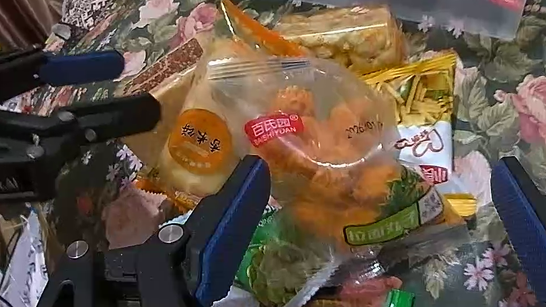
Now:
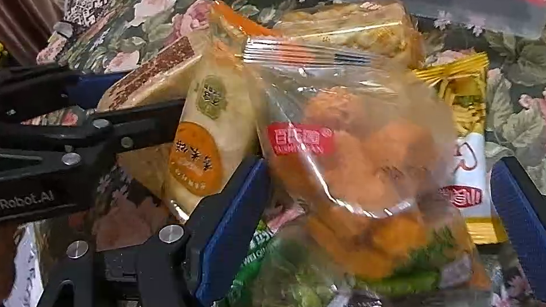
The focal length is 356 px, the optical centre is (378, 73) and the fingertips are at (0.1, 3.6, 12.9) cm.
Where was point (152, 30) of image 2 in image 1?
[157, 31]
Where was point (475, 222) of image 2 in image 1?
[449, 199]
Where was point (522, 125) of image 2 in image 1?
[496, 117]
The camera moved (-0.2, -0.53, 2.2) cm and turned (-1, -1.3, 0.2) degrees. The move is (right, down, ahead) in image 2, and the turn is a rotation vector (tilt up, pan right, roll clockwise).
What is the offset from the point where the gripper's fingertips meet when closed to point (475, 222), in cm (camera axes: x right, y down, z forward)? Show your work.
Same point in image 1: (449, 199)
Lens distortion: too large to triangulate
Depth ≈ 12.2 cm
Right of the camera ≈ 3.7 cm
Down from the camera ≈ 5.6 cm
From the fingertips = (right, down, depth) − fingertips = (3.7, 5.6, 12.2) − (0.1, 3.6, 12.9) = (3.6, 2.0, -0.7) cm
Between the fingers? maybe
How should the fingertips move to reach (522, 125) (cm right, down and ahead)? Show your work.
Same point in image 1: (496, 117)
Lens distortion: too large to triangulate
Depth ≈ 16.4 cm
Right of the camera ≈ 7.1 cm
Down from the camera ≈ 2.6 cm
From the fingertips = (right, down, depth) − fingertips = (7.1, 2.6, 16.4) − (0.1, 3.6, 12.9) = (7.0, -1.0, 3.5) cm
Between the fingers? no
